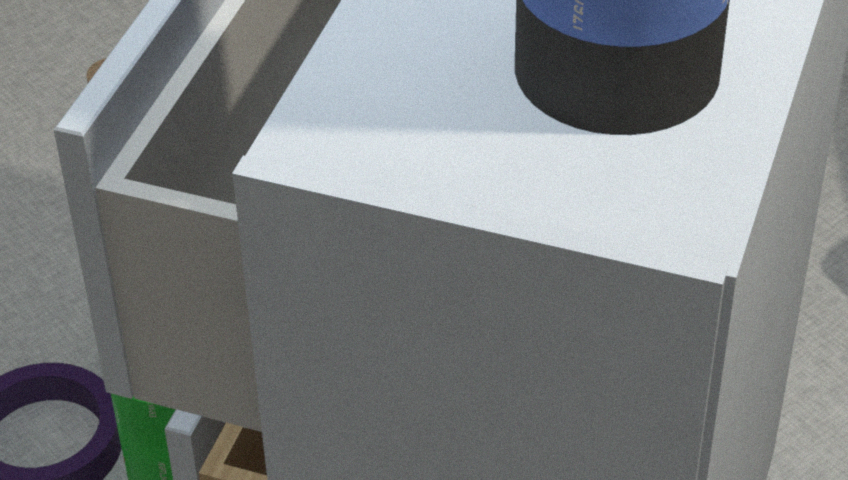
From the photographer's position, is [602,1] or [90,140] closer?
[602,1]

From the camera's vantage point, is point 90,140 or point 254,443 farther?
point 254,443

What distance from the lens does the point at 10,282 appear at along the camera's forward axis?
4.298ft

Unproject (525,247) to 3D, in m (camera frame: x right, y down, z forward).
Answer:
(0.034, 0.003, 0.628)

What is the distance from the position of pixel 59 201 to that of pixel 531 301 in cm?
78.7

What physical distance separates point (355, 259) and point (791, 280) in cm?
35.1

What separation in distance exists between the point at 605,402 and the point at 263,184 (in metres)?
0.14

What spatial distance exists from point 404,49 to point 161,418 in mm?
429

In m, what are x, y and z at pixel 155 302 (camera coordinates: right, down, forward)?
(-0.107, 0.025, 0.742)

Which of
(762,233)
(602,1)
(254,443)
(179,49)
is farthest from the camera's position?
(254,443)

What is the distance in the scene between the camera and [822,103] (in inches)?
33.93

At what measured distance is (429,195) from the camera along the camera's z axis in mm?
643

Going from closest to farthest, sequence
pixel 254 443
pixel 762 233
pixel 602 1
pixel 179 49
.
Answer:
pixel 602 1 < pixel 762 233 < pixel 179 49 < pixel 254 443

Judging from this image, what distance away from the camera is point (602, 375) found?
0.66 m

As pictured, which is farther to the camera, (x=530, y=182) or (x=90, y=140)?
(x=90, y=140)

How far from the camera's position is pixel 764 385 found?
3.006 feet

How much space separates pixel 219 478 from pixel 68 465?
376mm

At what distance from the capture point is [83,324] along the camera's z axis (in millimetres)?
1280

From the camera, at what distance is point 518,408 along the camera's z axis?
686 mm

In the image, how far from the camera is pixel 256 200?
2.155 ft

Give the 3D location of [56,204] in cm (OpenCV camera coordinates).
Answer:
(-26.9, -2.6, 136.7)

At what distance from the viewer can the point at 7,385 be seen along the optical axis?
1.21m

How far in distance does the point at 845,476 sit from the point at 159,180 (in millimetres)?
594
